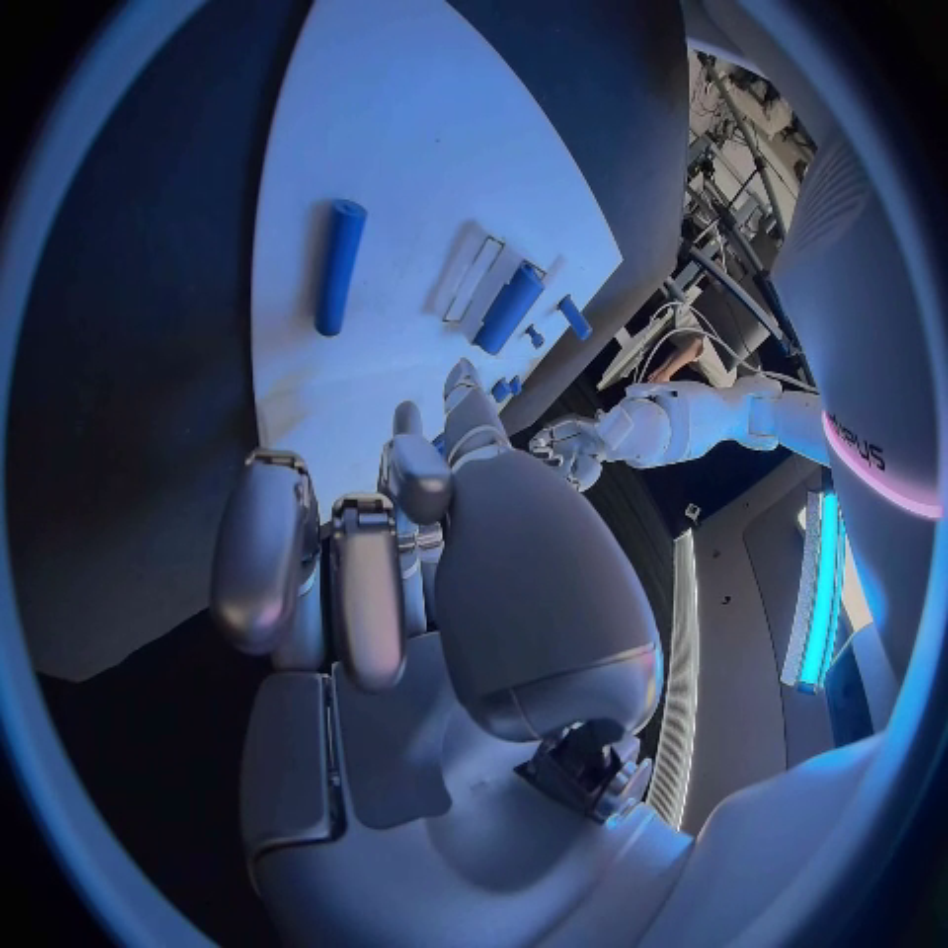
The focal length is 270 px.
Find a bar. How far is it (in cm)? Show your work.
Position in the image: (510, 305)
Edges: (482, 346), (537, 269)
Size in pixels = √((537 - 482)² + (346 - 269)²) = 95 px
Actual size ≈ 6.1 cm
Distance = focal length × actual size / size in pixels = 270 × 6.1 / 95 = 17.3 cm
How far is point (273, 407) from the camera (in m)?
0.134
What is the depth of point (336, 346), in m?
0.137
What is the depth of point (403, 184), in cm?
8.7
